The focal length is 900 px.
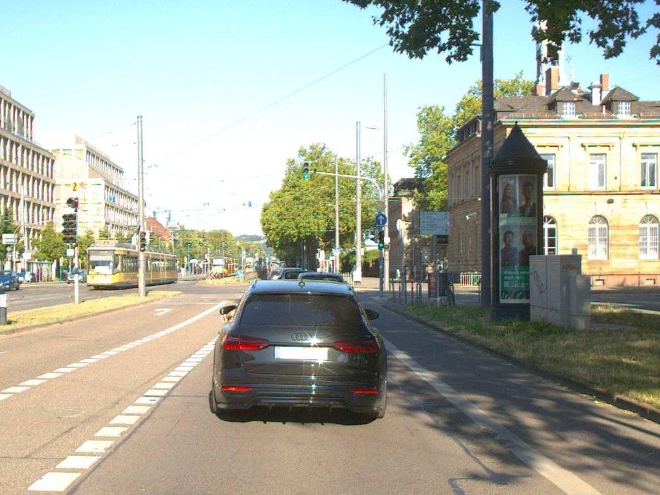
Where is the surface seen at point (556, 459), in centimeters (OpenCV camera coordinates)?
(193, 172, 771)

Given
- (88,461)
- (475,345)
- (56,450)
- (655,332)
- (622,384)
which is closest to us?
(88,461)

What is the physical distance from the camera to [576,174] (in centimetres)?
5945

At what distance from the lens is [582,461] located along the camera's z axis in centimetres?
763

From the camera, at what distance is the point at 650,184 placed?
59873mm

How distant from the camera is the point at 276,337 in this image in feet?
28.4

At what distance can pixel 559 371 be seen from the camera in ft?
44.7

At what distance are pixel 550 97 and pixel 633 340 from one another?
48550 mm

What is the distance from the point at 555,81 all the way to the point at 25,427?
59921 millimetres

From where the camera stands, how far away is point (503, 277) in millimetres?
25171

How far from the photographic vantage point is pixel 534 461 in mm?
7695

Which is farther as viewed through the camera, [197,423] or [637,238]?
[637,238]

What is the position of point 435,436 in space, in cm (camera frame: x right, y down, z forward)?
(103, 177, 881)

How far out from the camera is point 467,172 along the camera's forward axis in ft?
226

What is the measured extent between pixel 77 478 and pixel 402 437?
3.34 metres

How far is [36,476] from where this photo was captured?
652 cm

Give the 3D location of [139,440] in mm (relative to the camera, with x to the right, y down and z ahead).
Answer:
(-1760, 1698, 8214)

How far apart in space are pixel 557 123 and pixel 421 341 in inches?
1665

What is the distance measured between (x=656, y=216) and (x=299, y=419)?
55.4 meters

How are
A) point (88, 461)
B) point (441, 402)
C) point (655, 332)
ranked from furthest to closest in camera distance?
point (655, 332) → point (441, 402) → point (88, 461)

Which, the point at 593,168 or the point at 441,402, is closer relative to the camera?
the point at 441,402

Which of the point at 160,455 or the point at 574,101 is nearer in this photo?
the point at 160,455

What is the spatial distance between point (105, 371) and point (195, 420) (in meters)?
4.57
